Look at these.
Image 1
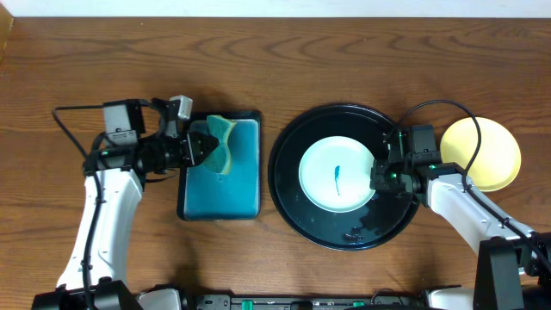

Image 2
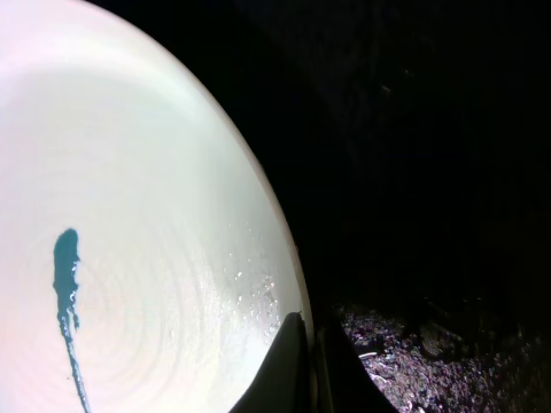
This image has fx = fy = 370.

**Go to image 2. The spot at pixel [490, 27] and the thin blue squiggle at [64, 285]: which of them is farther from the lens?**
the thin blue squiggle at [64, 285]

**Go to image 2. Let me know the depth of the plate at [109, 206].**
127 mm

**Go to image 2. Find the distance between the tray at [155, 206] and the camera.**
121 mm

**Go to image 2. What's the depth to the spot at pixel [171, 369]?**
128 mm

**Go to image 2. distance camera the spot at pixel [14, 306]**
149 mm

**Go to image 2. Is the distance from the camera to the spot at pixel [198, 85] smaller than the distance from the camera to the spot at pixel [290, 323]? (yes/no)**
no

